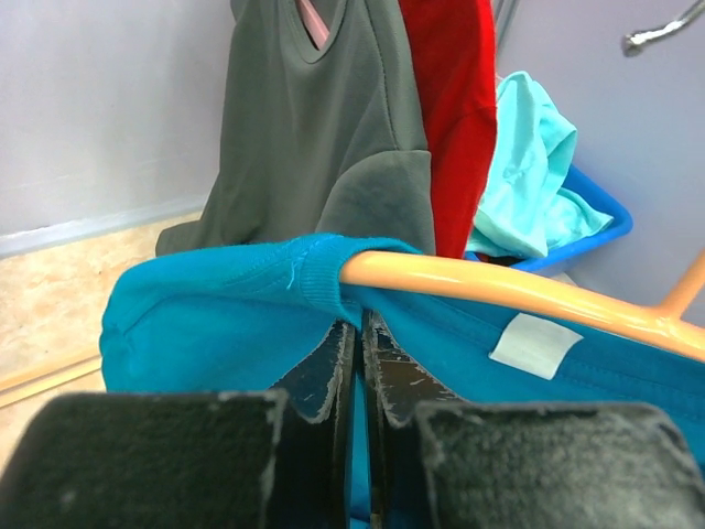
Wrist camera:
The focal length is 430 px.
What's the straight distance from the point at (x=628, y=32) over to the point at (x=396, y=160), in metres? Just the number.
0.597
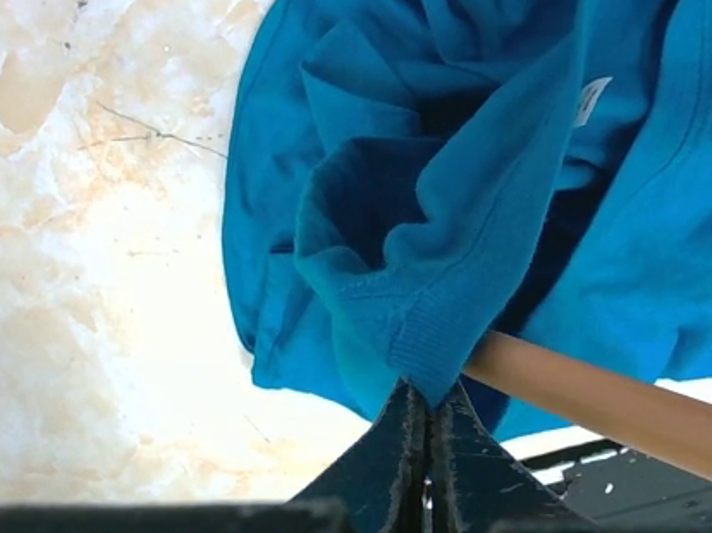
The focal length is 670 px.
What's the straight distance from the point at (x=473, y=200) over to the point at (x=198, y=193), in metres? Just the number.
0.174
